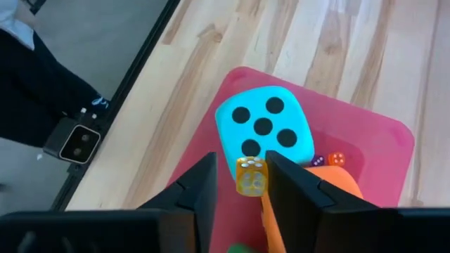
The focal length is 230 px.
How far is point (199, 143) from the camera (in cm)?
29.4
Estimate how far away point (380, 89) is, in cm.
28.8
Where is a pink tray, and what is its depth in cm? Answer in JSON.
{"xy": [352, 131], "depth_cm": 27.5}
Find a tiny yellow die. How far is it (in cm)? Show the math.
Position in the image: (252, 173)
Edges: (252, 157), (252, 196)
Size in the image = 196 - 157 = 39 px
Physical size: about 1.7 cm
Depth = focal length * physical size / size in the image = 230 * 1.7 / 39 = 10.0 cm
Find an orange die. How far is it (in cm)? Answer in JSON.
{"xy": [336, 158], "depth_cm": 26.3}
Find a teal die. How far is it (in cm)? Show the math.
Position in the image: (261, 122)
Edges: (221, 140), (306, 119)
Size in the image = sqrt((306 - 221)^2 + (140 - 119)^2) = 88 px
Physical size: about 7.9 cm
Depth = focal length * physical size / size in the image = 230 * 7.9 / 88 = 20.6 cm
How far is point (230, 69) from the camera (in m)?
0.325
